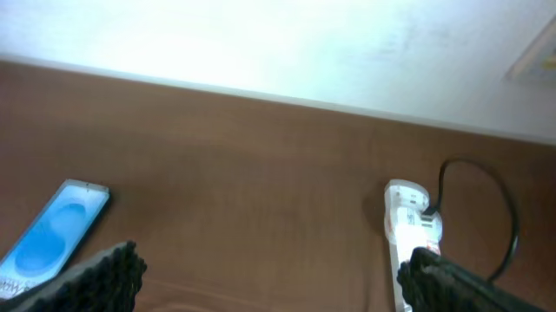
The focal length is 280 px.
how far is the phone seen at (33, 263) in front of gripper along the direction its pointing about 18.7 centimeters
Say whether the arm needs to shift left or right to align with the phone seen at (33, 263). left
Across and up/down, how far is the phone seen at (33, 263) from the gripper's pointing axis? left 30.3 centimeters, then down 19.6 centimeters
